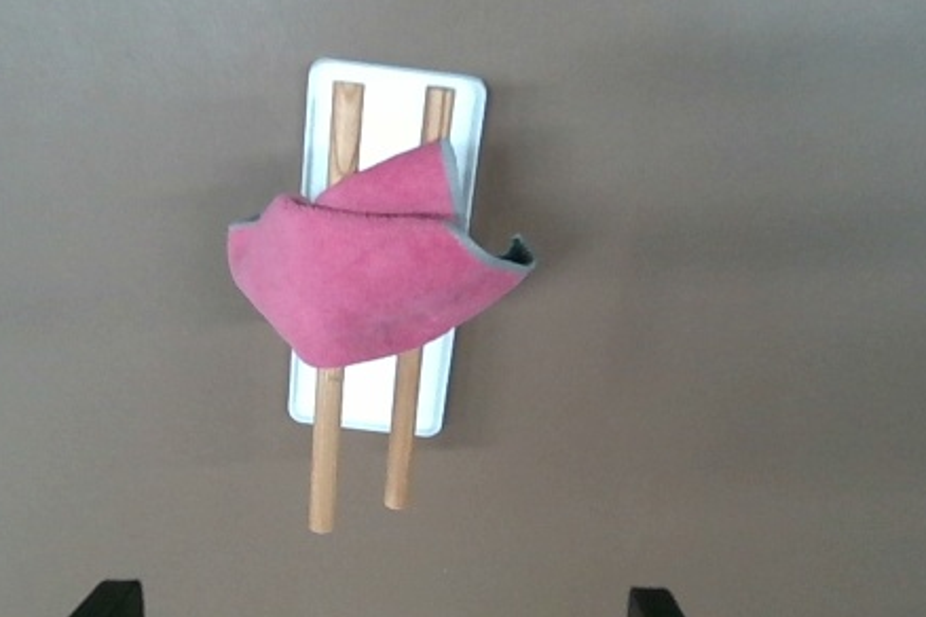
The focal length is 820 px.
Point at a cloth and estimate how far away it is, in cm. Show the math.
Location: (360, 273)
Edge pixels: (350, 175), (412, 346)
Size in the image = √((412 - 350)² + (346 - 175)²) = 182 px
Real size ≈ 9.4 cm
Depth = focal length × real size / size in the image = 820 × 9.4 / 182 = 42.4 cm
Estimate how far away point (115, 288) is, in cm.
54.2
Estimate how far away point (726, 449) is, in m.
0.58
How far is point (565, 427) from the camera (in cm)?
57.4
